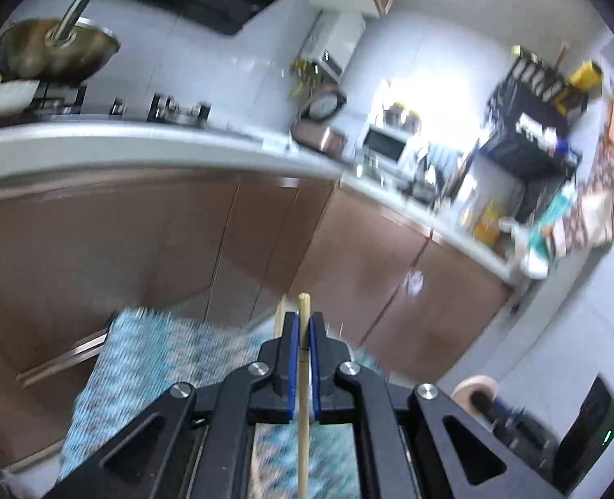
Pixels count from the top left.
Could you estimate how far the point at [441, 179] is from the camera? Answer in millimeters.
1197 mm, roughly.
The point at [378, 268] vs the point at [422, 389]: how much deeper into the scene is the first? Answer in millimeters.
The point at [378, 268] is farther by 988 mm.
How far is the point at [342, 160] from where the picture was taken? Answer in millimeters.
Somewhere near 1219 mm.
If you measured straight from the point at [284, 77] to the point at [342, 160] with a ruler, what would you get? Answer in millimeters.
Approximately 584 mm.
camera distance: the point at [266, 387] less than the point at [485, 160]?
Yes
